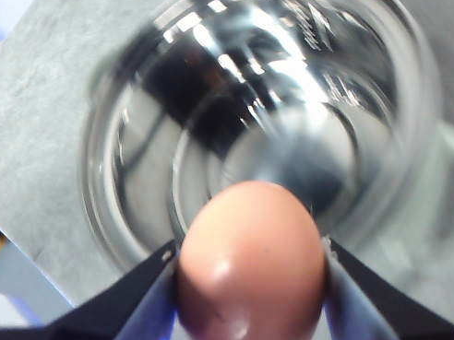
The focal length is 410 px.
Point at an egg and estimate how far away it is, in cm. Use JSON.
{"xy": [250, 275], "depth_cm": 11.1}
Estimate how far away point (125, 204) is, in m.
0.299
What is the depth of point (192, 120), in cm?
36.6
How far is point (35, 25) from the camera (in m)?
0.665
